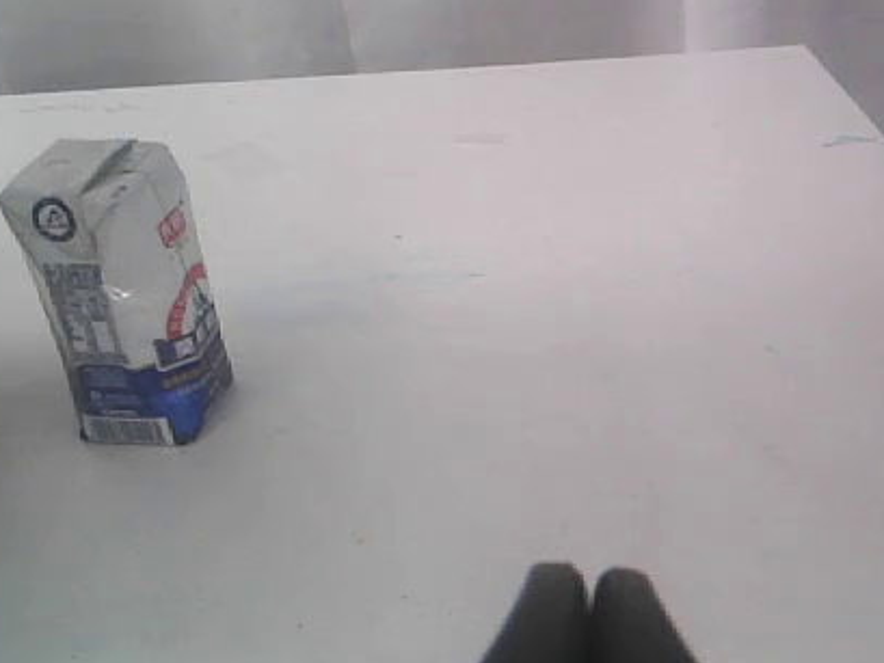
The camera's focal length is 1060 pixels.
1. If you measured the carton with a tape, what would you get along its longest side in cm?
About 11.4cm
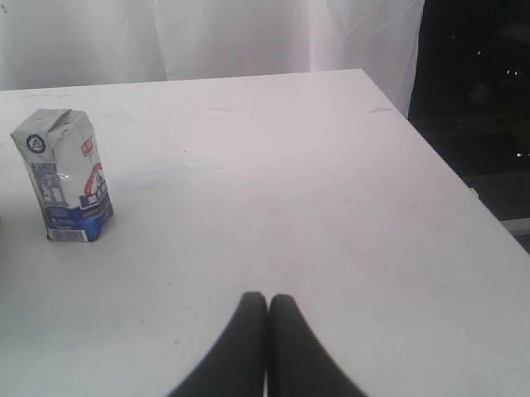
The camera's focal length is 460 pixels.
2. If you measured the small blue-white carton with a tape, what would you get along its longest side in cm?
About 11.4cm
